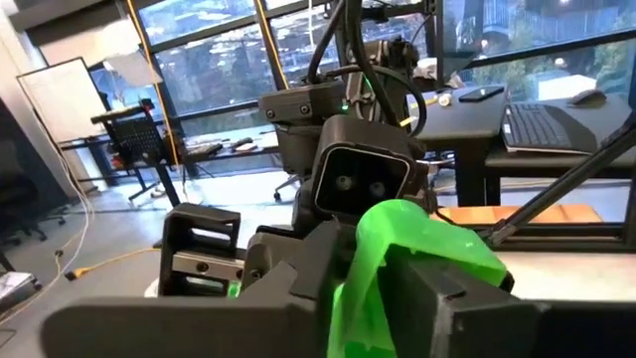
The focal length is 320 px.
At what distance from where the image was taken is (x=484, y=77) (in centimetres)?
323.0

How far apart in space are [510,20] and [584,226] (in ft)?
10.279

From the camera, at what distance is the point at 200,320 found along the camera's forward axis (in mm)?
35

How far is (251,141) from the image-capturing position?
2.341m

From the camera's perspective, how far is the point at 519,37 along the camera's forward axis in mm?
3002

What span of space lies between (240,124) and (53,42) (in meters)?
2.609

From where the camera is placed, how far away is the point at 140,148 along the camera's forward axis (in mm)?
2323

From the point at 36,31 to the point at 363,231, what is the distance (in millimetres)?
5547

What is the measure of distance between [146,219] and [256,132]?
1.811 meters

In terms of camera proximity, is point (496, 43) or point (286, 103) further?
point (496, 43)

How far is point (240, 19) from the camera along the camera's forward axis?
3358 mm

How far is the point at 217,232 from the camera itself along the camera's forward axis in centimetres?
15.9

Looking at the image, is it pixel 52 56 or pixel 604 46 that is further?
pixel 52 56

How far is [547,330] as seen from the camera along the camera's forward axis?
0.034 metres

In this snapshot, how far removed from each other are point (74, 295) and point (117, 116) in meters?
1.377

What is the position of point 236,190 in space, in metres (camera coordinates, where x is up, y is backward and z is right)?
(-0.084, -3.634, -0.958)

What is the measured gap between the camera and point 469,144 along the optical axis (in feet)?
2.768

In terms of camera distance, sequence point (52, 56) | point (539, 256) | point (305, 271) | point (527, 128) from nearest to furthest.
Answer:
point (305, 271) < point (539, 256) < point (527, 128) < point (52, 56)

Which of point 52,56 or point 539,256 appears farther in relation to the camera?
point 52,56

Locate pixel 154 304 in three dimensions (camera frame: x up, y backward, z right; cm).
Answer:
(-1.3, -3.5, -1.8)

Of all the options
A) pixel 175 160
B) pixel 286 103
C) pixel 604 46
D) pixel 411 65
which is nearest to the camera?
pixel 286 103

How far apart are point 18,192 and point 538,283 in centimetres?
479.1

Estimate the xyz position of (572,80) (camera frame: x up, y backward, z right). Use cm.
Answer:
(99.4, -307.1, 243.4)
